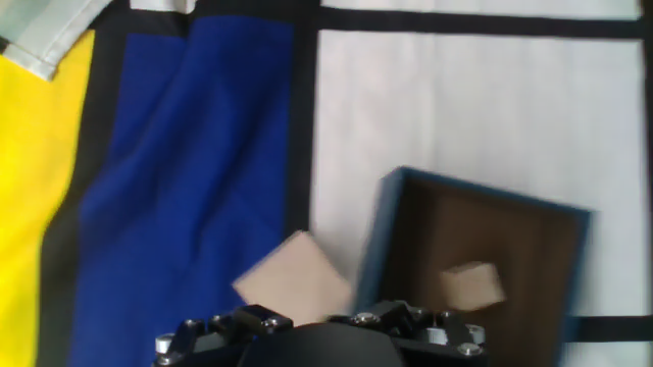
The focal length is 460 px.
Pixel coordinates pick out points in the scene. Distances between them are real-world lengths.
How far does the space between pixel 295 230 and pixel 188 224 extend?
3.49 inches

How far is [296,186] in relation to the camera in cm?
39.6

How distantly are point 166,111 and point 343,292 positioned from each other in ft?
0.661

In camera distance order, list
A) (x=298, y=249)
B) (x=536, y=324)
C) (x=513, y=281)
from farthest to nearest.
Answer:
(x=513, y=281) > (x=536, y=324) > (x=298, y=249)

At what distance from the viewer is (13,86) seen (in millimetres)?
387

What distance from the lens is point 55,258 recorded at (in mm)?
372

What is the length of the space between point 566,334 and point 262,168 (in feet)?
0.865

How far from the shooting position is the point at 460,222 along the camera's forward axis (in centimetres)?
40.1

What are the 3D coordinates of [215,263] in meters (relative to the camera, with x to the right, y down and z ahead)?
(-0.094, 0.070, 0.382)

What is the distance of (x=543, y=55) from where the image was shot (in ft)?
1.398

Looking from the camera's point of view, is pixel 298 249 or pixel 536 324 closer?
pixel 298 249

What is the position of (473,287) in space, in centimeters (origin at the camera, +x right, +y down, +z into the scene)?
(11.4, 8.6, 36.6)

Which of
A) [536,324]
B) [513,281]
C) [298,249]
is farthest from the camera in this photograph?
[513,281]

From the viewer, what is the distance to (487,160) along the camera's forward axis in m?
0.411

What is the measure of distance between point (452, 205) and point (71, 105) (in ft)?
1.098

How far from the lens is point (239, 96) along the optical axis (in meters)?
0.394

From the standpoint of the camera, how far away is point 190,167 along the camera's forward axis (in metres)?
0.384

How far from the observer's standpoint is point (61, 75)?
391mm

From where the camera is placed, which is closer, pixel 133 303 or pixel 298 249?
pixel 298 249

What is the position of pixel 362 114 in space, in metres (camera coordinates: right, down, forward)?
(0.029, -0.057, 0.408)

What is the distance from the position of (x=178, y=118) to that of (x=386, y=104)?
0.178 m

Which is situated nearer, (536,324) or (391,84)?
(536,324)

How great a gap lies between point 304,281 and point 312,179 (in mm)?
100
